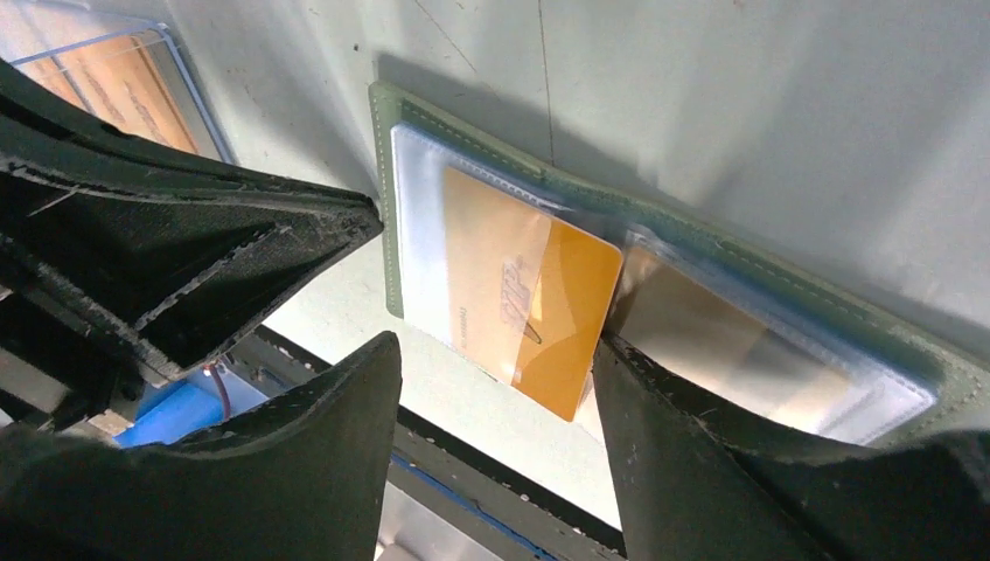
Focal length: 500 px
Q1. Does the card seen at x=534, y=269 lie left or right of the jaws?
A1. right

Q2. what's the forward distance to the card seen at x=534, y=269 from the fingertips along the tool axis
In cm, please.
A2. 1.3 cm

